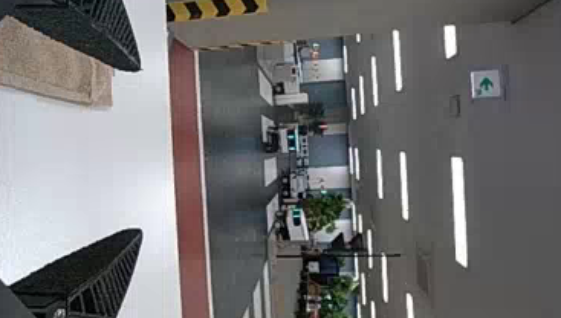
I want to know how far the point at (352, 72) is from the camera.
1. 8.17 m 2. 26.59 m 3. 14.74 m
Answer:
1. 8.17 m
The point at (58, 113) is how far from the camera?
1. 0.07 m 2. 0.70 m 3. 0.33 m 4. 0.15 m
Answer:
3. 0.33 m
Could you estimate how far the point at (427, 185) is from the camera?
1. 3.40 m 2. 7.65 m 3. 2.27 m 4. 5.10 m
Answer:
4. 5.10 m
